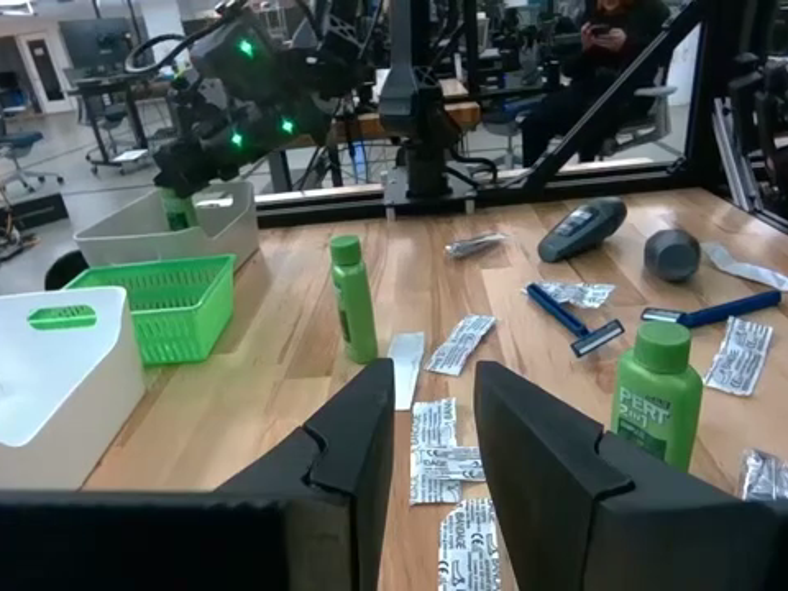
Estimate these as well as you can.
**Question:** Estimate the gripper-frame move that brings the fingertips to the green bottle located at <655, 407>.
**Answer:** right: 11.3 cm, down: 7.4 cm and forward: 11.6 cm

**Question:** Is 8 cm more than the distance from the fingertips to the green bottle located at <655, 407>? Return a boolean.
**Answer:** false

